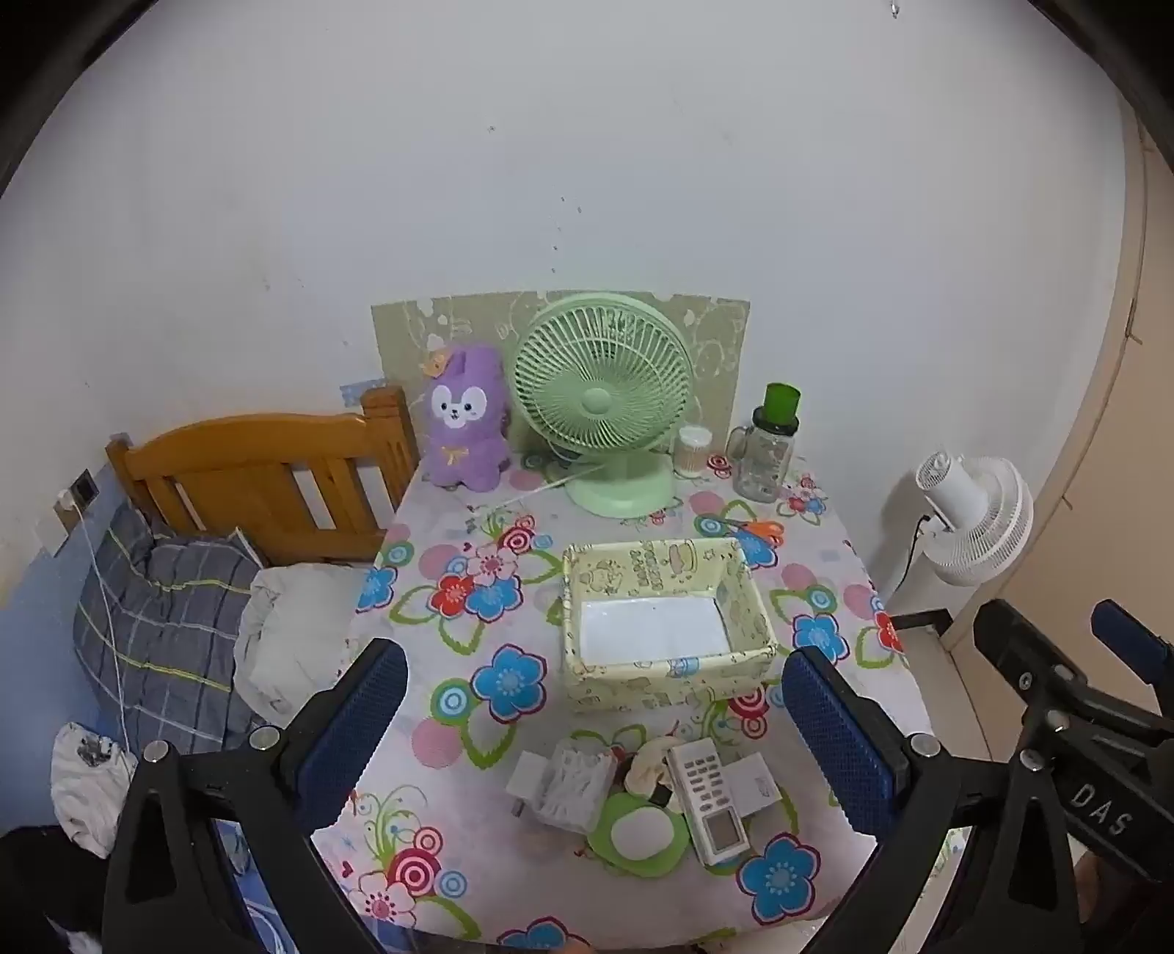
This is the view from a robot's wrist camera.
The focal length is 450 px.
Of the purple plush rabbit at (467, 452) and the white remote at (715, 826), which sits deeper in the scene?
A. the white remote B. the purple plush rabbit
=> B. the purple plush rabbit
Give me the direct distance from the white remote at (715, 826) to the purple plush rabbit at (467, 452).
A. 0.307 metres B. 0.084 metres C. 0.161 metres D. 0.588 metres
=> D. 0.588 metres
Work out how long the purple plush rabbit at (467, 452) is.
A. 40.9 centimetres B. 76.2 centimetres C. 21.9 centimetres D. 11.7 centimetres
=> C. 21.9 centimetres
